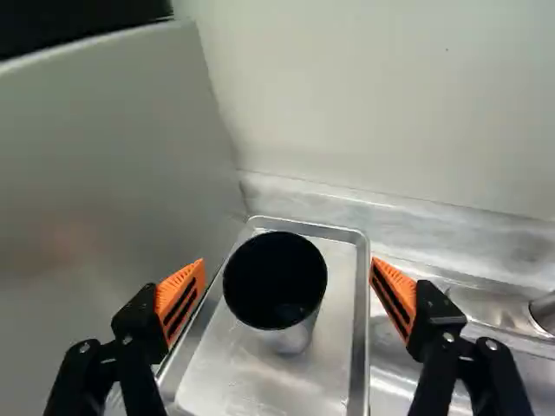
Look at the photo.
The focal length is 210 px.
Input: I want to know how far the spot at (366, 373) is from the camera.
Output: 0.24 m or so.
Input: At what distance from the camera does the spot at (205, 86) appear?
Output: I'd estimate 0.23 m.
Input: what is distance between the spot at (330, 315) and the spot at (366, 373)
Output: 0.08 m or so.
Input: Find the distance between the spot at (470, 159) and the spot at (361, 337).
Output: About 0.27 m apart.
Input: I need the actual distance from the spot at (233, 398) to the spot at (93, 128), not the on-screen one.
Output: Around 0.30 m.
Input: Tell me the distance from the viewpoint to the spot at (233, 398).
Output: Depth: 0.24 m.
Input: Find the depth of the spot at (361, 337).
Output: The camera is 0.27 m from the spot at (361, 337).
